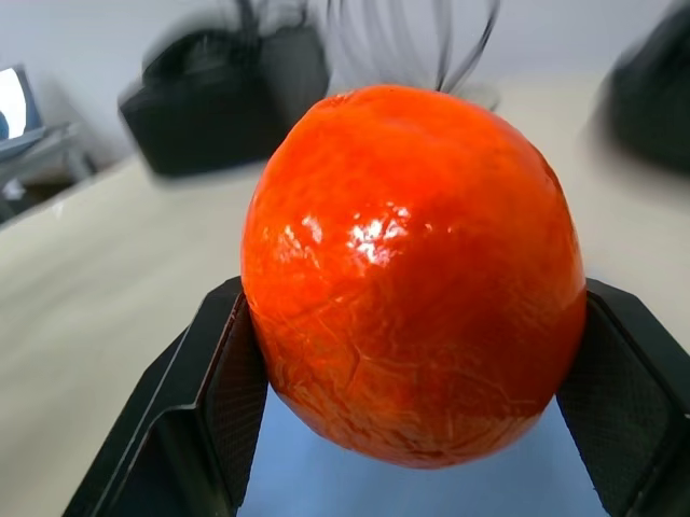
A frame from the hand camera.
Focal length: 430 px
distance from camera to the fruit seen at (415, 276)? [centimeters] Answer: 5.8 centimeters.
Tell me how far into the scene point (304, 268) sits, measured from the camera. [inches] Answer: It's 2.5 inches away.
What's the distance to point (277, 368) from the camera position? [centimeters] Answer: 7.2 centimeters from the camera.
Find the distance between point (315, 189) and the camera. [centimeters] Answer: About 6.4 centimeters from the camera.
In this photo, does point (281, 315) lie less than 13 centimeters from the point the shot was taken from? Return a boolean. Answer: true
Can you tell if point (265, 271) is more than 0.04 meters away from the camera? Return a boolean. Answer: true
